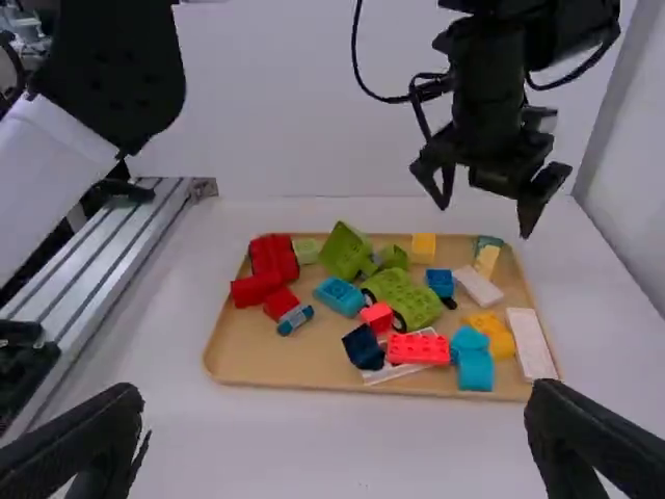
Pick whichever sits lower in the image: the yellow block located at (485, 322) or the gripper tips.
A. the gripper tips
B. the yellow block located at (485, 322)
A
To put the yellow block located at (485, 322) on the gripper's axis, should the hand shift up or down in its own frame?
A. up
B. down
B
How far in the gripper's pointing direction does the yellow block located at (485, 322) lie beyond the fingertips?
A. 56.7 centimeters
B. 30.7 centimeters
B
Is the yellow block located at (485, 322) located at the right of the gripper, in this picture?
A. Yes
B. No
A
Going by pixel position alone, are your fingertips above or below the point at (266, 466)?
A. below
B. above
B
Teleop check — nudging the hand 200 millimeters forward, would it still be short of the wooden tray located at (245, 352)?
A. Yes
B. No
A
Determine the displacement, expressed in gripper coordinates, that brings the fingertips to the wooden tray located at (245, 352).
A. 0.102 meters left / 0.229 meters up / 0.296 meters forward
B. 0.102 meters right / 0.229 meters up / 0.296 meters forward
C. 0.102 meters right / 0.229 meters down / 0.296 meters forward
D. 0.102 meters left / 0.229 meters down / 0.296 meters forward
D
